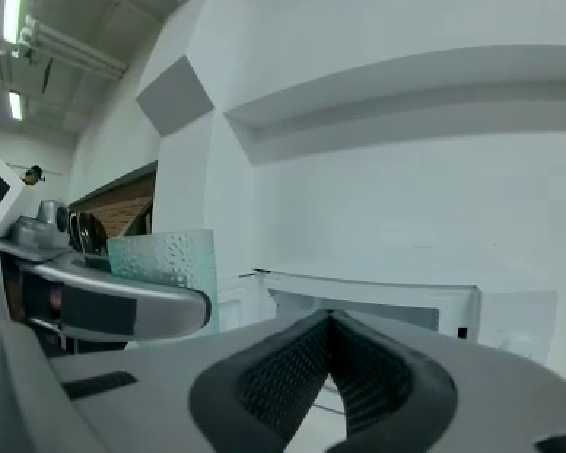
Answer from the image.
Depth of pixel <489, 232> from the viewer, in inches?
Somewhere near 14.5 in.
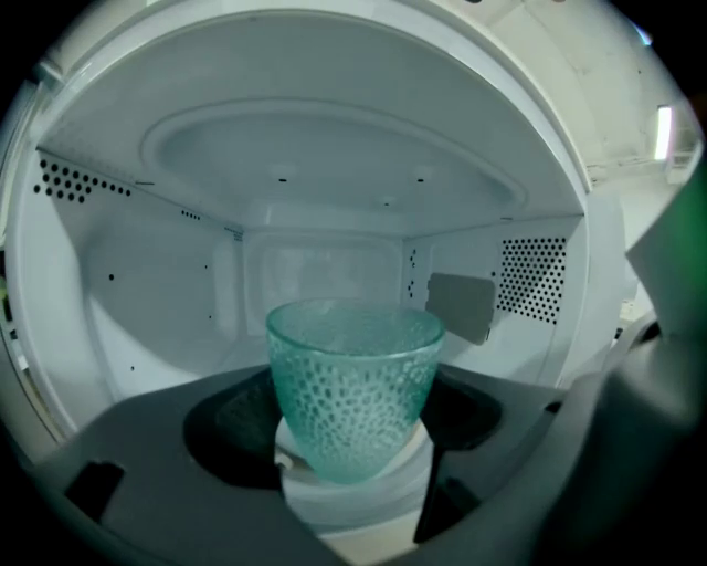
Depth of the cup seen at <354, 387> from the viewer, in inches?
Somewhere near 1.9 in.
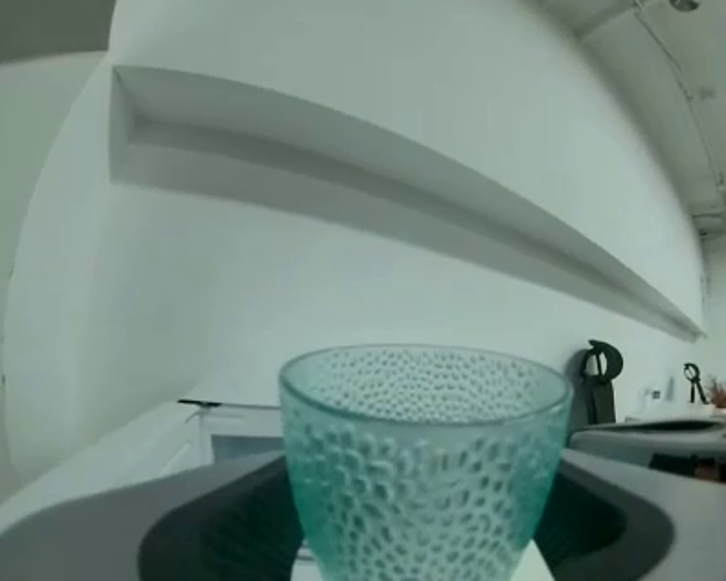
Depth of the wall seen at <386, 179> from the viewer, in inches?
Somewhere near 25.7 in.
